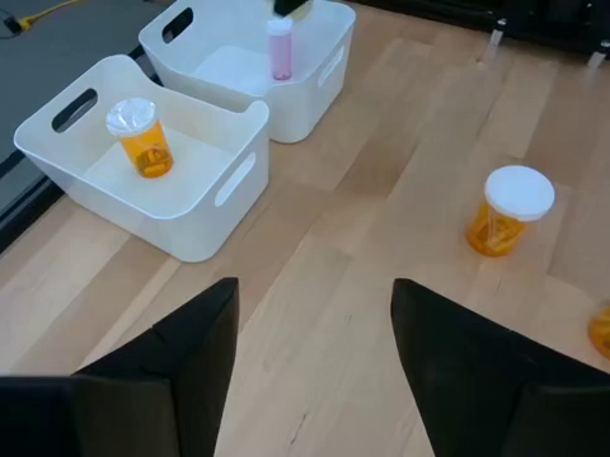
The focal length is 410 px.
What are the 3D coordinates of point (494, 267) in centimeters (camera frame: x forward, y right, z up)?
(34.9, 15.6, -3.2)

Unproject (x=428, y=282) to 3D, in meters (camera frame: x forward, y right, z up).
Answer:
(0.342, 0.100, -0.044)

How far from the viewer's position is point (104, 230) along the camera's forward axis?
1.242 ft

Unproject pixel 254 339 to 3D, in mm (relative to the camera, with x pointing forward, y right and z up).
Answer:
(317, -40, -86)

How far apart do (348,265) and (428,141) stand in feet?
0.556

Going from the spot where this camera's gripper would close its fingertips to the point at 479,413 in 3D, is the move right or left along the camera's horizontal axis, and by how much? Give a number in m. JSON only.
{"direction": "right", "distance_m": 0.026}

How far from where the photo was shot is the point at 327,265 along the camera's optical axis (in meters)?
0.353

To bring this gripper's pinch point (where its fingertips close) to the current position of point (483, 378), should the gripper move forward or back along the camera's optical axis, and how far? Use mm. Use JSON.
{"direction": "back", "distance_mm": 43}

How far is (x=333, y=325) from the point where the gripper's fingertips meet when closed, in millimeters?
221

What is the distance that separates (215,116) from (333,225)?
15.3cm

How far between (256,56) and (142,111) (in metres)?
0.212

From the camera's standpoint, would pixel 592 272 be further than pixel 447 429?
Yes

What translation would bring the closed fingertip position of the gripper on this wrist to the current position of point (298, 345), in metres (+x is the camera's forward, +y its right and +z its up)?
(0.204, -0.008, -0.070)

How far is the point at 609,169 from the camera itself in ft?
1.322

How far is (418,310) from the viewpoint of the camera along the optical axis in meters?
0.088

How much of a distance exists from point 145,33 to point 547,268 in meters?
0.445

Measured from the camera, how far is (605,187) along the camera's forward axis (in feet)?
1.285

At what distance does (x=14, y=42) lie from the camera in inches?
87.63

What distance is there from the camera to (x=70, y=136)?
0.379 m

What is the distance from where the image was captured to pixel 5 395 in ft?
0.108

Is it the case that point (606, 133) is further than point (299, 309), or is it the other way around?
point (606, 133)

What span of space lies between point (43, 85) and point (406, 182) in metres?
2.239

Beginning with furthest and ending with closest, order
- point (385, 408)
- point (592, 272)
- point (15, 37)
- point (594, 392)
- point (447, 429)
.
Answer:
point (15, 37), point (592, 272), point (385, 408), point (447, 429), point (594, 392)

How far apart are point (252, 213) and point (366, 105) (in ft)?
0.614

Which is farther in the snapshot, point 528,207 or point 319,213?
point 319,213

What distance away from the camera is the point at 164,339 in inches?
2.76

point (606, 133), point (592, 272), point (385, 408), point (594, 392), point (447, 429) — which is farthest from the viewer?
point (606, 133)
